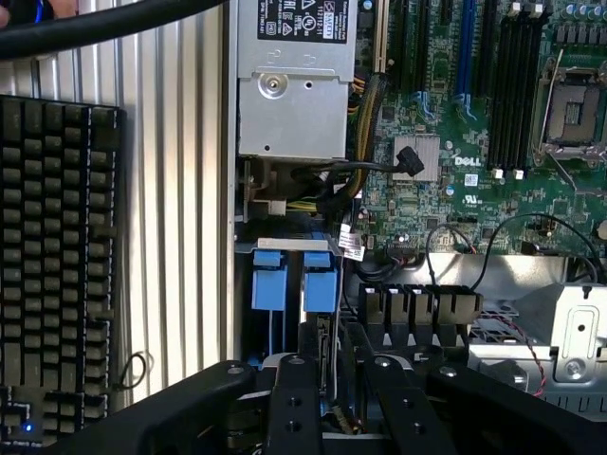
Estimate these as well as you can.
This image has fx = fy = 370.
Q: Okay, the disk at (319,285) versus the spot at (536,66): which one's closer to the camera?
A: The disk at (319,285).
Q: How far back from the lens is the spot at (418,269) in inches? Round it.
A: Roughly 15 inches.
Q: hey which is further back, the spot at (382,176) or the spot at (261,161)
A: The spot at (382,176) is the more distant one.
